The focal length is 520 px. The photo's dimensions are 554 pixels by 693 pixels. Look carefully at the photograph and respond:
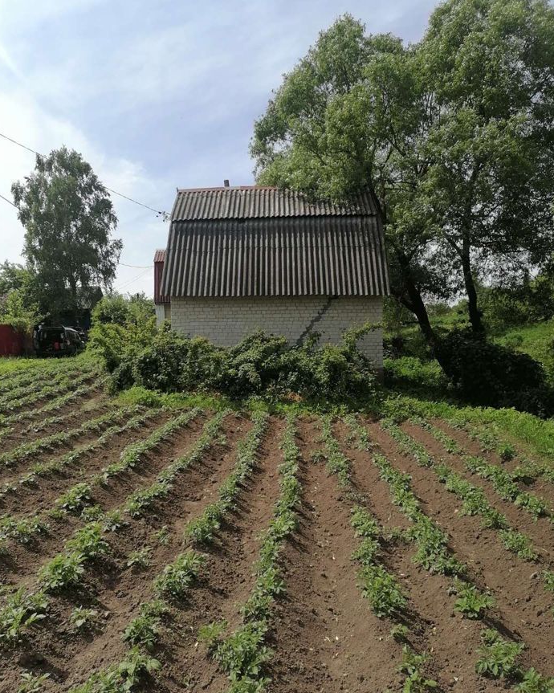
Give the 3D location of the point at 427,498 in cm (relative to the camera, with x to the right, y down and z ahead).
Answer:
(201, 203, 686)

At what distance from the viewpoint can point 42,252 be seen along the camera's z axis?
3361 cm

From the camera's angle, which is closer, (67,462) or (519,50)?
(67,462)

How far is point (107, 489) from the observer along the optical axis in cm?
684

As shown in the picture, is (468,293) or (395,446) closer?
(395,446)

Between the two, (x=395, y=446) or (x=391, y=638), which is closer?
(x=391, y=638)

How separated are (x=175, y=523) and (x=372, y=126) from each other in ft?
45.4

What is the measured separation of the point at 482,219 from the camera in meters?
15.6

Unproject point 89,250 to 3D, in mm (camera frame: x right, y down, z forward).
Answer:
(-12646, -6448, 34846)

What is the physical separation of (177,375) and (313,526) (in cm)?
792

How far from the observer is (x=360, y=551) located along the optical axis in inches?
203

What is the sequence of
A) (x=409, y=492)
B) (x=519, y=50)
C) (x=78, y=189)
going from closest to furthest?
(x=409, y=492), (x=519, y=50), (x=78, y=189)

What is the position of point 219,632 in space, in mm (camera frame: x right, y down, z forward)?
(-447, 2226, 4010)

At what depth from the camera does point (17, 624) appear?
384 centimetres

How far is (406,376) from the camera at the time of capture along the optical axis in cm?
1767

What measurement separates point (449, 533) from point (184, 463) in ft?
12.9

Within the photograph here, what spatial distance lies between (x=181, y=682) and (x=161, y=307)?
2540 cm

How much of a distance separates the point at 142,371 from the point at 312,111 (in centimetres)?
1310

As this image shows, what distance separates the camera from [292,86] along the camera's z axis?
20.2 m

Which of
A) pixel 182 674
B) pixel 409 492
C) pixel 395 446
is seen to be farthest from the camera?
pixel 395 446

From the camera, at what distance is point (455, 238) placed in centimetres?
1562

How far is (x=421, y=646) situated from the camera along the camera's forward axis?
400cm

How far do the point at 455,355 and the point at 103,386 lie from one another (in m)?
10.3
